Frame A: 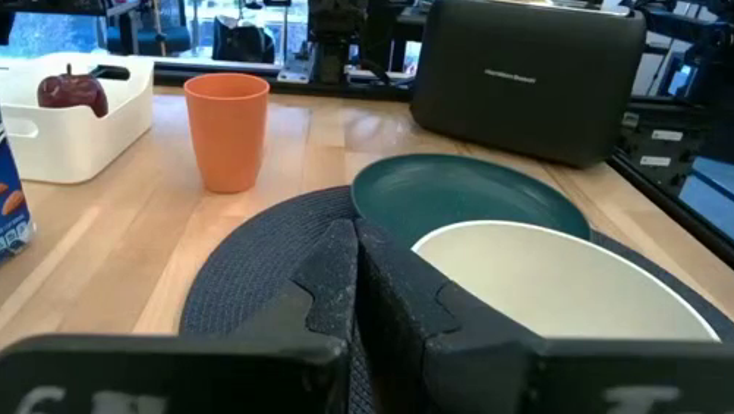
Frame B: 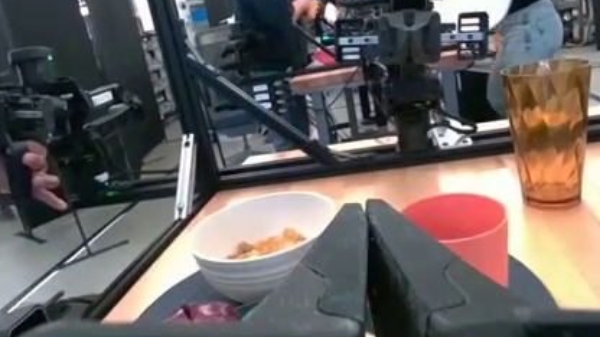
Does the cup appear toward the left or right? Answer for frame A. Left
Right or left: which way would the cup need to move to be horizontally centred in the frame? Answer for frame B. Left
